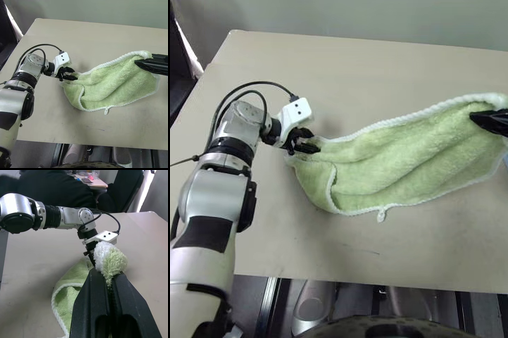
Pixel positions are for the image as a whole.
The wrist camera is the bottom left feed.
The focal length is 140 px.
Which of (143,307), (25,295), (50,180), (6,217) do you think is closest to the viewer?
(143,307)

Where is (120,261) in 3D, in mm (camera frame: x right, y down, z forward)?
(21, 4, 82)

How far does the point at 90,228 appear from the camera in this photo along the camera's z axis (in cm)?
40.1

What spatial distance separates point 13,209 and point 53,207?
101 millimetres

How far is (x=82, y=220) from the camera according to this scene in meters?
0.386

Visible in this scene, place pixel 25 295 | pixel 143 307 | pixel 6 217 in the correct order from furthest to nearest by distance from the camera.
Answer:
pixel 25 295 > pixel 6 217 > pixel 143 307

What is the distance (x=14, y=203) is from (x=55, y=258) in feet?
0.736

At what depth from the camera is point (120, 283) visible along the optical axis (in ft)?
0.232

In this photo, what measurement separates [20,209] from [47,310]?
0.750ft

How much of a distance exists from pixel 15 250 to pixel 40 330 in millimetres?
292

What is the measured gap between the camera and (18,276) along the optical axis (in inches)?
16.21

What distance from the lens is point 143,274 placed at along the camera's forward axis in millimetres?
435

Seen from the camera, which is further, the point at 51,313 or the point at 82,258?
the point at 82,258

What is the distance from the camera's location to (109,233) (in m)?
0.387

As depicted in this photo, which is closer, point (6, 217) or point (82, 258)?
point (6, 217)

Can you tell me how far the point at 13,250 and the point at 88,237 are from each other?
26.7cm

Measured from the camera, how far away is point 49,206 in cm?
34.2

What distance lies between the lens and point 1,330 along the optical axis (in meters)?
0.301

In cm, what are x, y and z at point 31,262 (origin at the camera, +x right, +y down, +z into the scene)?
(-16.3, 2.8, 45.3)

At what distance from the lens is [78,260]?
0.462 meters

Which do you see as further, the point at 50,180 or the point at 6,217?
the point at 50,180

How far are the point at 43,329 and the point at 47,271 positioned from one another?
166mm

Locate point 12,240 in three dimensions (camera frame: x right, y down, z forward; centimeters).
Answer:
(-26.2, -4.7, 53.1)
